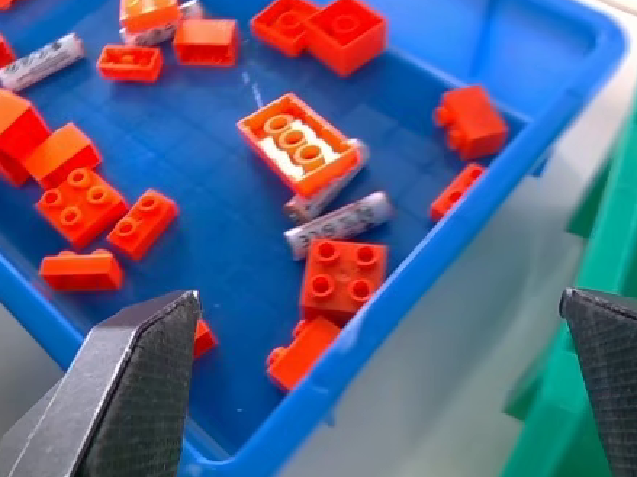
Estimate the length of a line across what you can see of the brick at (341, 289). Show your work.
Real size ≈ 3.3 cm
Edges: (338, 323), (347, 243)
Size in the image = sqrt((347 - 338)^2 + (323 - 243)^2) = 81 px
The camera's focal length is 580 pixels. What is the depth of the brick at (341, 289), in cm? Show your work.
Distance = focal length * real size / size in the image = 580 * 3.3 / 81 = 23.6 cm
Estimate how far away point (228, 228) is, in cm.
25.2
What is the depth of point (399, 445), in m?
0.203
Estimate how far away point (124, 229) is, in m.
0.248
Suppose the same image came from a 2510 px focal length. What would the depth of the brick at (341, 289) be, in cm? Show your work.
Distance = focal length * real size / size in the image = 2510 * 3.3 / 81 = 102.3 cm
